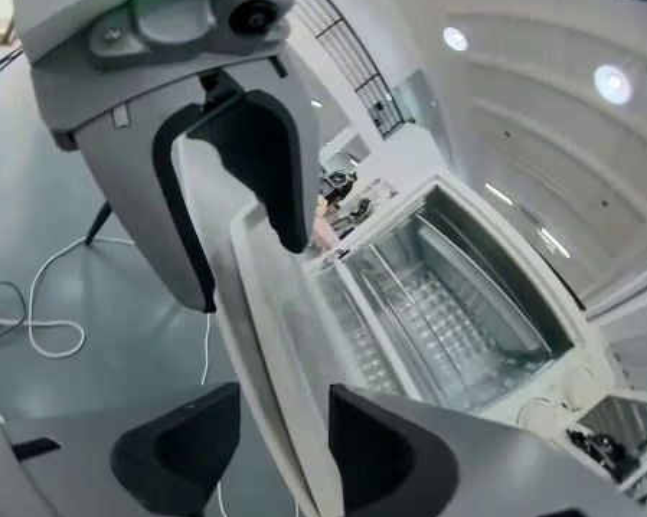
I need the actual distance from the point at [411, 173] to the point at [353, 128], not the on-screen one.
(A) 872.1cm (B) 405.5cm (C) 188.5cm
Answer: C
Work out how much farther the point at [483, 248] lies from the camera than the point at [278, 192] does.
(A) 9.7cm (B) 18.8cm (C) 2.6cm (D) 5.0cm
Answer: B
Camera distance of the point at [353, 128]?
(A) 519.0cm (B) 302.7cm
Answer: A
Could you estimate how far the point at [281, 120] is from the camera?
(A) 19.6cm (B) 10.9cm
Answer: B
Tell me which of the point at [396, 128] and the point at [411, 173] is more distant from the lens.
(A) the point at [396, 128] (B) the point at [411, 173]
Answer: A
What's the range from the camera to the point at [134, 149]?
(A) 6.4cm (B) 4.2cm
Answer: A
